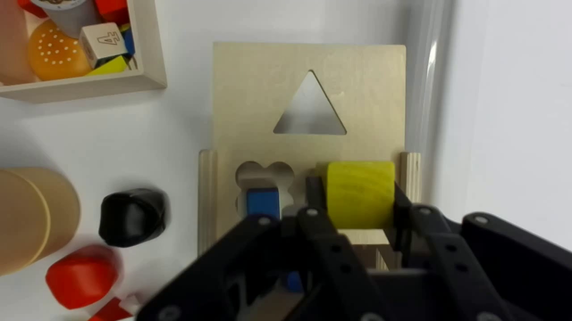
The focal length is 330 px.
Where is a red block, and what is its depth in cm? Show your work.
Pixel: (82, 276)
Endpoints: (72, 252), (99, 300)
Size in pixels = sqrt((99 - 72)^2 + (300 - 252)^2) = 55 px
Physical size: about 5.4 cm
Distance from the camera = focal length * physical size / size in pixels = 330 * 5.4 / 55 = 32.4 cm
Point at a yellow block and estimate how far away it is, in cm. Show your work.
Pixel: (360, 195)
Endpoints: (358, 161), (359, 229)
Size in pixels = sqrt((359 - 358)^2 + (229 - 161)^2) = 68 px
Physical size: about 3.0 cm
Distance from the camera = focal length * physical size / size in pixels = 330 * 3.0 / 68 = 14.6 cm
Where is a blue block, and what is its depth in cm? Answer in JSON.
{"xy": [262, 203], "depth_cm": 30.2}
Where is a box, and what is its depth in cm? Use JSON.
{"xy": [250, 102], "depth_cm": 21.2}
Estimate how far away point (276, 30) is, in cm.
34.0
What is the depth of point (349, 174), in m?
0.149
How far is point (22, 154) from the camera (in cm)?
33.1
